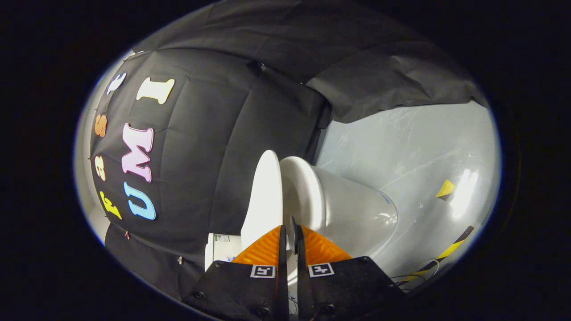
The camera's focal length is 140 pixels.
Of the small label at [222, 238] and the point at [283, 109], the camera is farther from the point at [283, 109].
